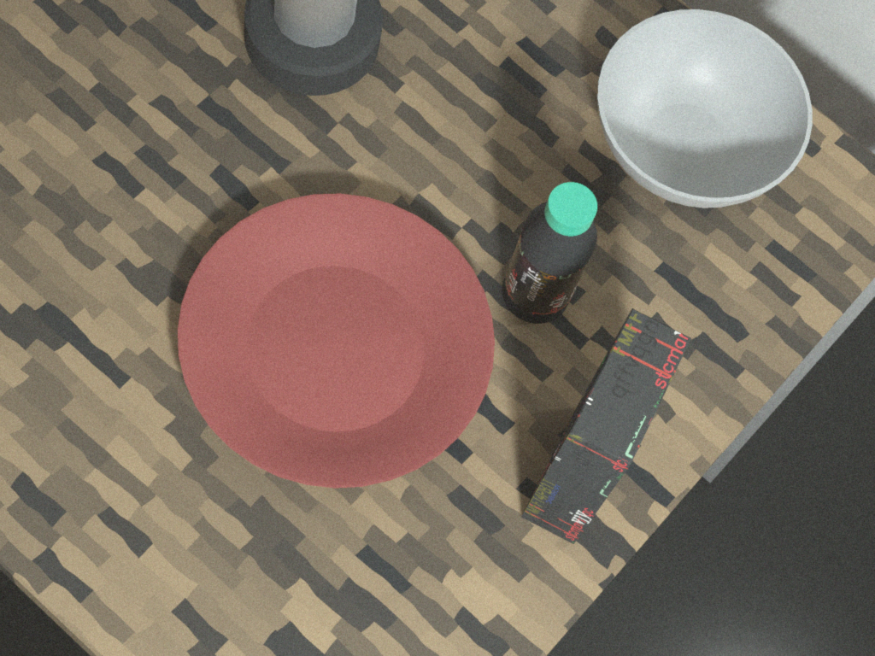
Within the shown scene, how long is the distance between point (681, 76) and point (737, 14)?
216mm

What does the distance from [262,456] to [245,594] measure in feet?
0.282

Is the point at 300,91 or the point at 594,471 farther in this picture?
the point at 300,91

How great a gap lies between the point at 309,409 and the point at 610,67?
1.031ft

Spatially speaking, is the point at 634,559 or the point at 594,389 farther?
the point at 634,559

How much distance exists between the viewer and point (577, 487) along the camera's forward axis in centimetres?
102.1

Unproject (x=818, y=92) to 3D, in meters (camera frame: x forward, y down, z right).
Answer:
(1.424, -0.193, 0.311)

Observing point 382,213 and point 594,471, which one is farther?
point 382,213

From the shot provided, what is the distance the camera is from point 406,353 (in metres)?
1.142

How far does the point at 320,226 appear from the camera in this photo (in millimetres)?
1157

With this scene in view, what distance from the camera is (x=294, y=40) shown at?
1.183 m

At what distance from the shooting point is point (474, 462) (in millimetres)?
1123

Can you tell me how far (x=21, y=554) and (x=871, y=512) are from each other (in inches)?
51.61

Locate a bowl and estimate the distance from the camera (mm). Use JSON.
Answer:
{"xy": [703, 108], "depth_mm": 1238}

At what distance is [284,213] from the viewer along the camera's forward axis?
1.150 metres

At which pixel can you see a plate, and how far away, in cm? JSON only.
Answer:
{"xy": [336, 340], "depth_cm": 113.9}

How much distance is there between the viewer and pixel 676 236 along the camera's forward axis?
3.942 ft

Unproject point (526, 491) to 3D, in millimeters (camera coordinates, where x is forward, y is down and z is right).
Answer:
(1119, 105, 57)

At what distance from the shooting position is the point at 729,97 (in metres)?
1.236
